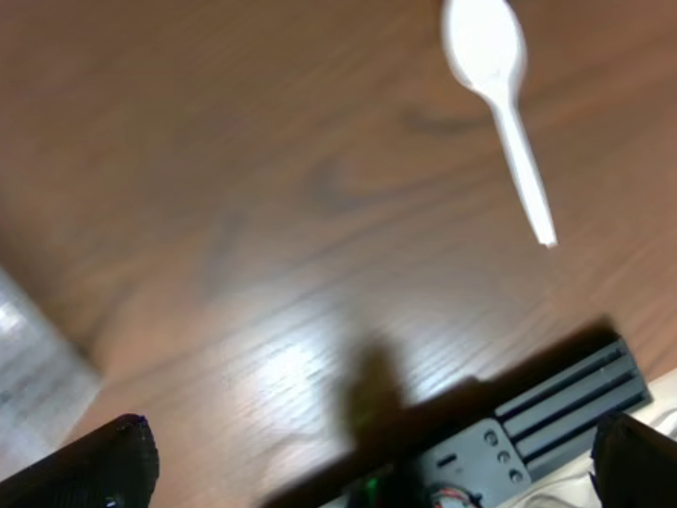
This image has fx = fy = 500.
[request] The spoon at pixel (482, 29) - right of the hand or not? Reply YES or NO.
[reply] YES.
[request] vertical offset, wrist-cam image, gripper line to the spoon at pixel (482, 29)
Give it in cm. Round it. Reply in plain English.
[reply] According to the wrist camera, the spoon at pixel (482, 29) sits relative to the claw's center line at 8 cm up.
[request] How much does the wrist need to advance for the fingertips to be even with the spoon at pixel (482, 29)? Give it in cm. Round it. Reply in plain English.
[reply] Along the tool axis, the spoon at pixel (482, 29) sits beyond the tool tip by 26 cm.
